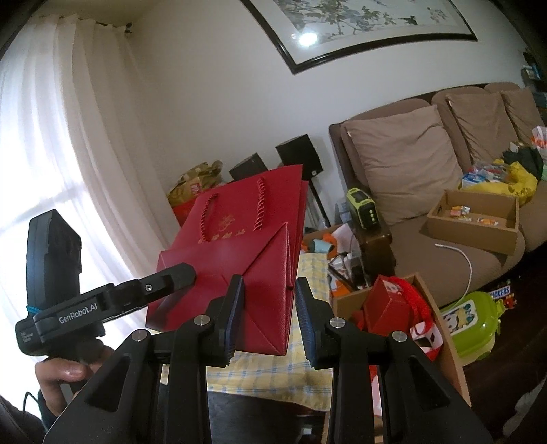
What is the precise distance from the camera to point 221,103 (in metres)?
1.147

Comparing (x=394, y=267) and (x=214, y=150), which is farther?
(x=214, y=150)

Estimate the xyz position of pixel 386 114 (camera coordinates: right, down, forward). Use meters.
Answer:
(0.615, -0.587, 0.860)

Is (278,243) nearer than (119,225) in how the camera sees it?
Yes

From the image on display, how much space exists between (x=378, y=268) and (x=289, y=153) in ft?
2.377

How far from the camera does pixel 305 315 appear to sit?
92 millimetres

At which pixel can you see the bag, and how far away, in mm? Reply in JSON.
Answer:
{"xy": [266, 307], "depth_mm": 115}

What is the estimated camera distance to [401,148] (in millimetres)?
775

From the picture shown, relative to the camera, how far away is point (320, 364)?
67 mm

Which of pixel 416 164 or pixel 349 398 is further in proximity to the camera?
pixel 416 164

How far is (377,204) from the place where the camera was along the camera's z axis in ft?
2.833

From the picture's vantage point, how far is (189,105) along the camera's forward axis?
3.825ft

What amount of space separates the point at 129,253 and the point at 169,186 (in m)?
0.530

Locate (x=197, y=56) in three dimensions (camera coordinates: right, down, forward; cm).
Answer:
(-48.1, -115.2, 101.8)

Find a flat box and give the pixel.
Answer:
(475, 222)

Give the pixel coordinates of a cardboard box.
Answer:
(441, 313)

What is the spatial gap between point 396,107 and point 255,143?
34.47 inches

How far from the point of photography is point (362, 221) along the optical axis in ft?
1.966

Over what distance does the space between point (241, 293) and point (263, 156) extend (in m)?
1.237

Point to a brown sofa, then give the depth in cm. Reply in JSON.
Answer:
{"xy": [411, 164], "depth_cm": 75.9}

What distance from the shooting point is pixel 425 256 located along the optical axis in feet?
1.856
